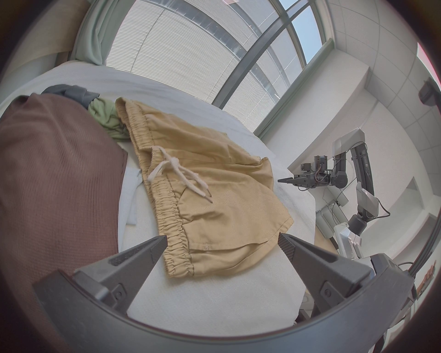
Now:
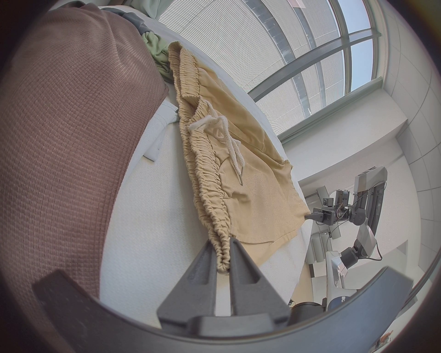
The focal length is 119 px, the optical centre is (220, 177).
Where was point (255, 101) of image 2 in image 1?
[221, 107]
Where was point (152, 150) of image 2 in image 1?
[131, 217]
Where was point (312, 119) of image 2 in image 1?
[281, 102]
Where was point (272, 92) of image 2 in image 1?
[236, 92]
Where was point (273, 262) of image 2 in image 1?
[268, 265]
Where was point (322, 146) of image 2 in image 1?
[300, 125]
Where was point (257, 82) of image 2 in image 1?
[218, 88]
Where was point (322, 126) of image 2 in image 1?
[293, 105]
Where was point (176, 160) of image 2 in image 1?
[151, 217]
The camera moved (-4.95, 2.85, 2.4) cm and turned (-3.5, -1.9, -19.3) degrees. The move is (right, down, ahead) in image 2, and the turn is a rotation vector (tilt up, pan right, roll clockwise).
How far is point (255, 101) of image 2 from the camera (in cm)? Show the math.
In image 1: (221, 107)
Lens distortion: too large to triangulate
Estimated depth ≈ 126.0 cm
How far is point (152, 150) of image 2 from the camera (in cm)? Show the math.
In image 1: (131, 217)
Lens distortion: too large to triangulate
Estimated depth ≈ 9.4 cm
